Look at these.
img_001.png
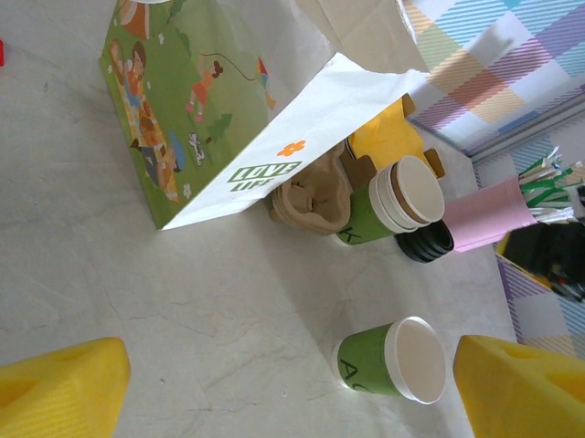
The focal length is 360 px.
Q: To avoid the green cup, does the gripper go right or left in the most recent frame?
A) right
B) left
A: B)
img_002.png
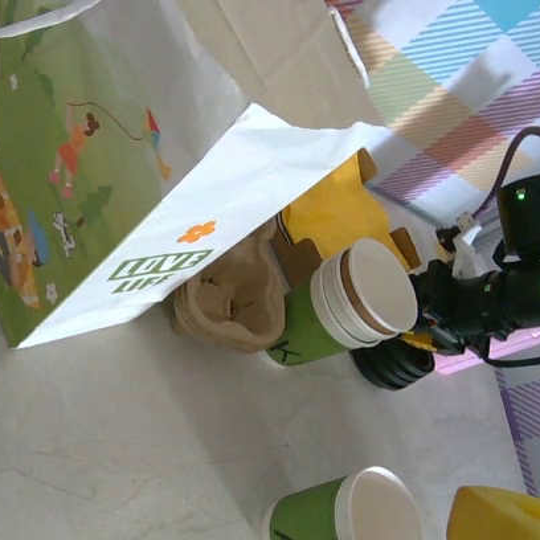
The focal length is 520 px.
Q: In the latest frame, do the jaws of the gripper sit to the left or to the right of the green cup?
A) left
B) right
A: A)
